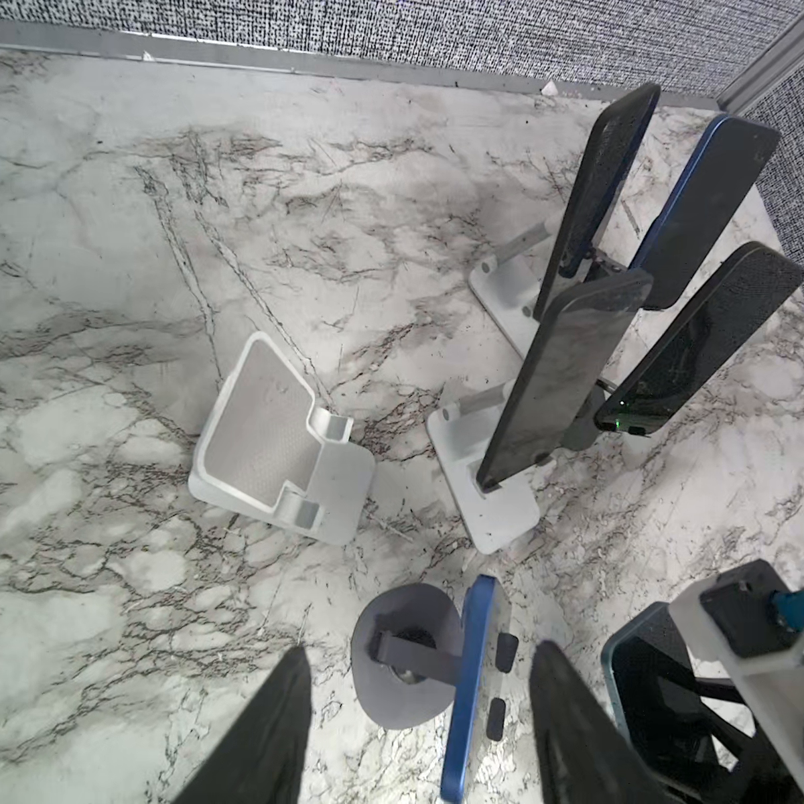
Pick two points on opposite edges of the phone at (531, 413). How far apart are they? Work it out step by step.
Real size ≈ 15.2 cm
Edges: (486, 490), (613, 275)
Size in pixels = √((613 - 486)² + (490 - 275)²) = 250 px
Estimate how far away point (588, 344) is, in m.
0.24
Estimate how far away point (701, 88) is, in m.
0.66
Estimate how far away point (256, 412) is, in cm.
20.5
